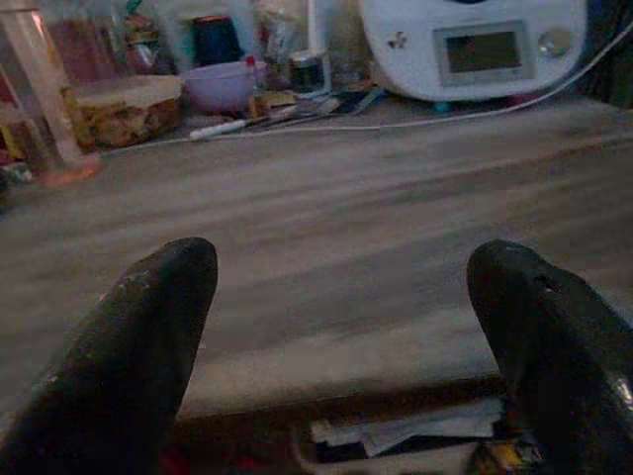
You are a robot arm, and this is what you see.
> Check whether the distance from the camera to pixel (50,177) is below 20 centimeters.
No.
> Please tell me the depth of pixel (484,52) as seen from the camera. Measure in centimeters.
I'd say 49.7 centimeters.
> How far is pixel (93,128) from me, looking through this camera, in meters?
0.502 meters.
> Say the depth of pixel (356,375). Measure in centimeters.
It's roughly 19.2 centimeters from the lens.
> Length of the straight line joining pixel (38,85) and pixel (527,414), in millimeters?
They're about 491 millimeters apart.
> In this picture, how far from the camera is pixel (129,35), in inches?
It's roughly 25.5 inches from the lens.
